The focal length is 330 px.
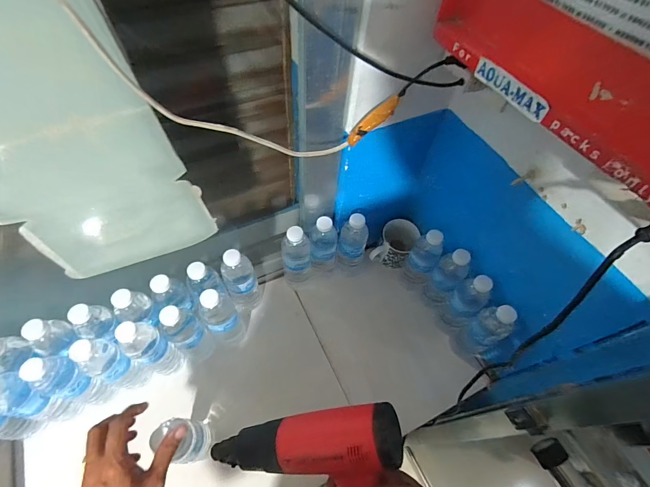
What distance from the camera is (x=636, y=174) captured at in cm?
24.2

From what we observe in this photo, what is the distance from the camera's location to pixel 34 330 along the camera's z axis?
1.662 feet

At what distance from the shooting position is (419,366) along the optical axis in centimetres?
78.9

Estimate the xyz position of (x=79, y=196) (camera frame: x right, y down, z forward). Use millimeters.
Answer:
(-319, -61, 429)

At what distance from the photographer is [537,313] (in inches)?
22.01

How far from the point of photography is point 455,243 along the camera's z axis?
702 mm

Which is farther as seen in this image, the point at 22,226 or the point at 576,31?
the point at 22,226

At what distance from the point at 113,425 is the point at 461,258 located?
1.952 feet

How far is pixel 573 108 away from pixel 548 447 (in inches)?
18.26

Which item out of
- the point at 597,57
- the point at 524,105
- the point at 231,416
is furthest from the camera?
the point at 231,416

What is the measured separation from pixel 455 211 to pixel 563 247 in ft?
0.72

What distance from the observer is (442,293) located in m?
0.68

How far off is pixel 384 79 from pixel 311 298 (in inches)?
19.11

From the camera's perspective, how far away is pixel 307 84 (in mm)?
423

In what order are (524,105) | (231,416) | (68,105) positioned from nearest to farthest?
(524,105)
(68,105)
(231,416)

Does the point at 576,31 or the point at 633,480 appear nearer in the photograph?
the point at 576,31

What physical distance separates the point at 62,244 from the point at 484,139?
64.8 cm

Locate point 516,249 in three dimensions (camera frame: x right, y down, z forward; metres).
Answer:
(0.328, 0.010, 0.566)

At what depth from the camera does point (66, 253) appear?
0.48m

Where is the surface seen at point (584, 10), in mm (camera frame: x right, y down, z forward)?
(206, -185, 262)

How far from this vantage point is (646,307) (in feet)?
1.25

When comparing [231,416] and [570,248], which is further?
[231,416]

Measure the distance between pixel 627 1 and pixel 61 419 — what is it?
95.5 cm
